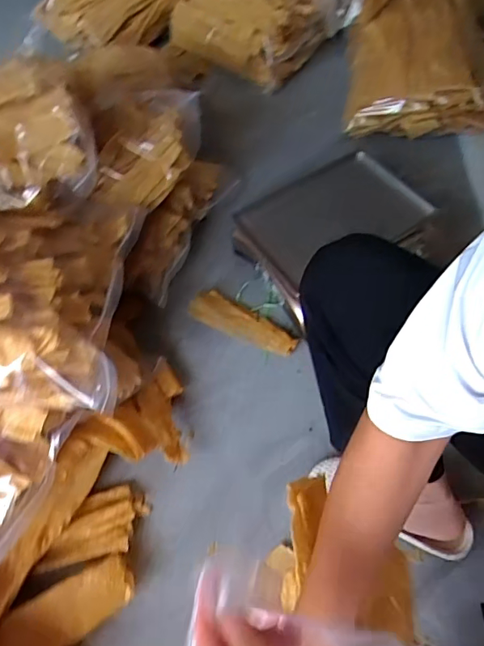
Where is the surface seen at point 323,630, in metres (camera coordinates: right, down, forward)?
(0.052, 0.197, 0.326)

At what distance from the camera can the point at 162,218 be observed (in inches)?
39.17

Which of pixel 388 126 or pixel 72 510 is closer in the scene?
pixel 72 510

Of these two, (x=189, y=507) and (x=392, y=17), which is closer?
(x=189, y=507)

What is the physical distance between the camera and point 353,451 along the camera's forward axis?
0.42 meters

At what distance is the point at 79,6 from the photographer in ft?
4.39

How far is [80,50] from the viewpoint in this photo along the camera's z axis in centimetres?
149.4

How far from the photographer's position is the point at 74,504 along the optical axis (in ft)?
2.50

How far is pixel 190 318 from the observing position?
0.98m

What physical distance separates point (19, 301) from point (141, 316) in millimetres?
299

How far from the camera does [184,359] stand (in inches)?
36.95

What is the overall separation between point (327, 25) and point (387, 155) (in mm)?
361

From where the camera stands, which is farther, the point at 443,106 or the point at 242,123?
the point at 242,123

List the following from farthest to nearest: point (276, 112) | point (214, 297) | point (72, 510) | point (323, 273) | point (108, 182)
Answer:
point (276, 112) > point (214, 297) > point (108, 182) > point (72, 510) > point (323, 273)

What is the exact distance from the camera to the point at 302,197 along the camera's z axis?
3.332 feet

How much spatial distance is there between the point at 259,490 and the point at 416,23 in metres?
1.11

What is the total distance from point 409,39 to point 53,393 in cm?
114.9

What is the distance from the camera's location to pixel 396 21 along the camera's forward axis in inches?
46.24

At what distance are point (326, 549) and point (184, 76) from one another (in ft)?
4.38

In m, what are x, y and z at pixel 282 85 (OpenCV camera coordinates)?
(0.104, -0.616, 1.315)

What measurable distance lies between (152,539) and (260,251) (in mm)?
527

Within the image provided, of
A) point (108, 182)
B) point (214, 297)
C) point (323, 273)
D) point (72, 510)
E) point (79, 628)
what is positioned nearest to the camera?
point (323, 273)

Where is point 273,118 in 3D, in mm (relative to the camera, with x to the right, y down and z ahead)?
(86, -561, 1393)
